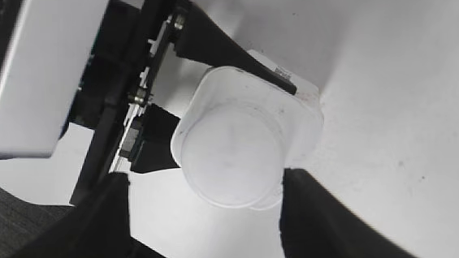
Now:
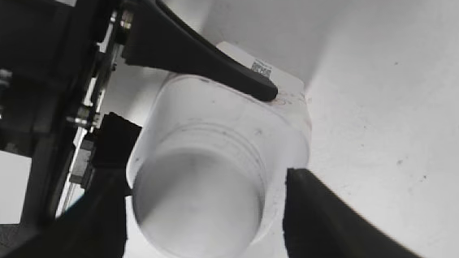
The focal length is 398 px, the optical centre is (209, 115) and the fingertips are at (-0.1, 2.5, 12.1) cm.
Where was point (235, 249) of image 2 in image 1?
[261, 193]
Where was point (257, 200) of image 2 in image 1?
[282, 155]
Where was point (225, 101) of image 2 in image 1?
[255, 87]
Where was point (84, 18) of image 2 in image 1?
[148, 17]
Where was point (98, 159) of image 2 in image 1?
[147, 134]
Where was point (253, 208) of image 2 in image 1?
[277, 162]
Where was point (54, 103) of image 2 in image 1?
[123, 80]
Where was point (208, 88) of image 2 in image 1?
[242, 77]
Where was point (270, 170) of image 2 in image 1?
[289, 141]
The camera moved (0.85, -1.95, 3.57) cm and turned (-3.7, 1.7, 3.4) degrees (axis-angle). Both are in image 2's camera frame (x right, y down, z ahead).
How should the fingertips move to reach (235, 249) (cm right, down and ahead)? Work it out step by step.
In image 1: (261, 193)
Lens distortion: small
Without the rotation = (261, 193) rotated by (3.7, -1.7, -3.4) degrees = (252, 164)
Disparity in y = 164 - 249 = -85 px
Pixels from centre = 164 - 115 = 49 px
Depth = (focal length * move down - pixels from centre * move ahead) / disparity = (398 * (-1.95) - 49 * 3.57) / (-85) = (-776.1 - 174.93) / (-85) = -951.03 / (-85) = 11.2 cm
Right of the camera = (x - centre x) * depth / focal length = (235 - 209) * 11.2 / 398 = 0.7 cm
Down from the camera = (y - centre y) * depth / focal length = (249 - 115) * 11.2 / 398 = 3.8 cm
Offset = (right, down, depth) - fingertips = (0.7, 3.8, 11.2) - (-0.1, 2.5, 12.1) = (0.8, 1.3, -0.9) cm
If I closed now, would that point be between the fingertips? yes
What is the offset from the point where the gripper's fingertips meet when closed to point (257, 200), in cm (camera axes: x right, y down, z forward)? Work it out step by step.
In image 1: (282, 155)
Lens distortion: small
Without the rotation = (282, 155) rotated by (3.7, -1.7, -3.4) degrees = (271, 125)
Disparity in y = 125 - 200 = -75 px
Pixels from centre = 125 - 115 = 10 px
Depth = (focal length * move down - pixels from centre * move ahead) / disparity = (398 * (-1.95) - 10 * 3.57) / (-75) = (-776.1 - 35.7) / (-75) = -811.8 / (-75) = 10.8 cm
Right of the camera = (x - centre x) * depth / focal length = (257 - 209) * 10.8 / 398 = 1.3 cm
Down from the camera = (y - centre y) * depth / focal length = (200 - 115) * 10.8 / 398 = 2.3 cm
Offset = (right, down, depth) - fingertips = (1.3, 2.3, 10.8) - (-0.1, 2.5, 12.1) = (1.4, -0.2, -1.3) cm
If I closed now, would that point be between the fingertips? yes
